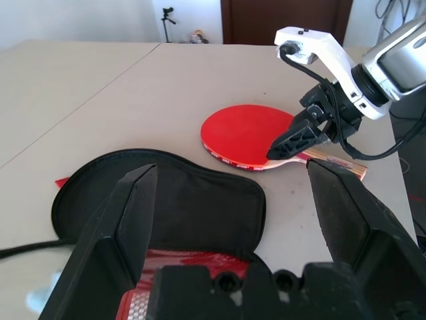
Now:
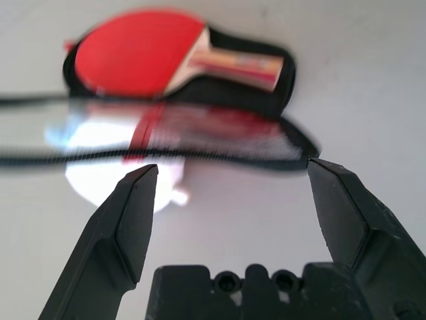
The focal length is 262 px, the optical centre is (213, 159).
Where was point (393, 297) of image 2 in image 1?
on the gripper
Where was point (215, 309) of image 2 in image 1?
on the gripper
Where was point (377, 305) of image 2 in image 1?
on the gripper
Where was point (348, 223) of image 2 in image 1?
on the gripper
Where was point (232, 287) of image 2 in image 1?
on the gripper
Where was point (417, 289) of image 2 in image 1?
on the gripper
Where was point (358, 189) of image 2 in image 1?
on the gripper
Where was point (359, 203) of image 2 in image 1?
on the gripper
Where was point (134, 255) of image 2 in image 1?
on the gripper
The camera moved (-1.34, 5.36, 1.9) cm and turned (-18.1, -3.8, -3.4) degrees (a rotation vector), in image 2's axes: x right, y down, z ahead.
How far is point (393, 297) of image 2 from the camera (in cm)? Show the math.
Same point in image 1: it moves with the camera, so can't triangulate
Depth by eye: about 6.9 cm
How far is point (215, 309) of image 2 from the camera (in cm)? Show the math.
Same point in image 1: it moves with the camera, so can't triangulate
Depth by eye: about 5.4 cm
